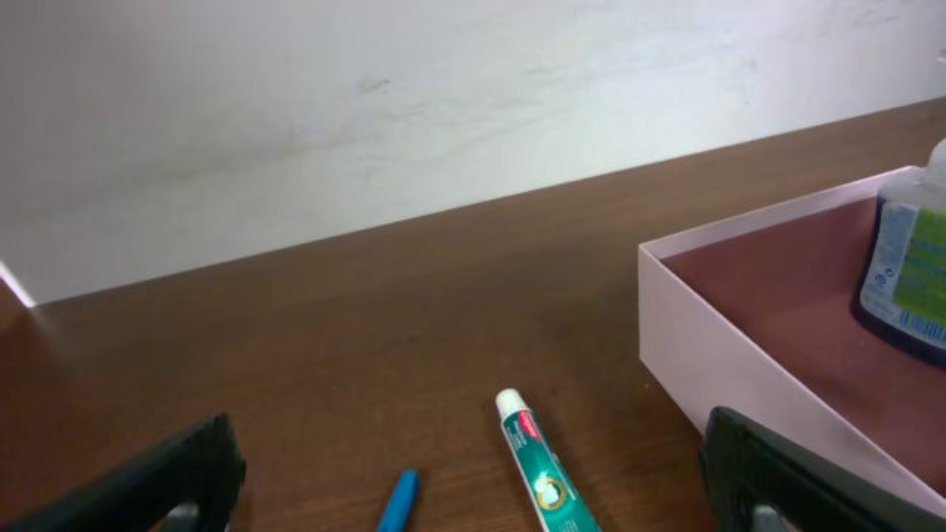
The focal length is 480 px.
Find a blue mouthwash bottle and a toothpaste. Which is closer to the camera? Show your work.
Blue mouthwash bottle: at (897, 302), depth ≈ 28.4 cm
Toothpaste: at (559, 507), depth ≈ 23.5 cm
Comparison: 23.5 < 28.4
Closer to the camera: toothpaste
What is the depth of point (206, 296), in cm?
54.1
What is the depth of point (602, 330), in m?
0.368
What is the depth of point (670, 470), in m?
0.260
